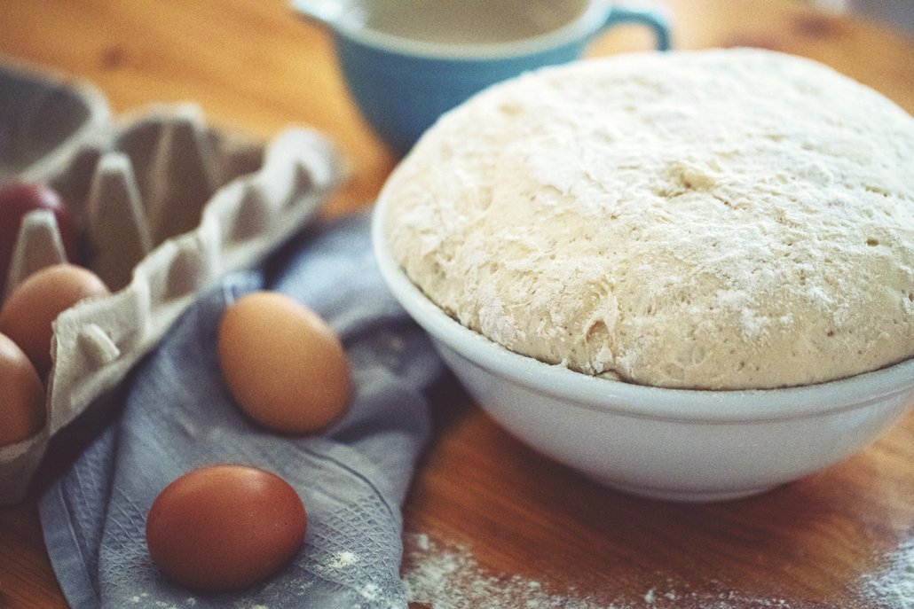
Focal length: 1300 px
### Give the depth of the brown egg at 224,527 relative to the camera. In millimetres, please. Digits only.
460

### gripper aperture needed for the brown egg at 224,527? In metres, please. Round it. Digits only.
0.04

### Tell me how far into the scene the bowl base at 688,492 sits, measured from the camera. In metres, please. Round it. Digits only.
0.50

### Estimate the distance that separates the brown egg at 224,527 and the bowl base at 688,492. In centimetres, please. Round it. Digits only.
18

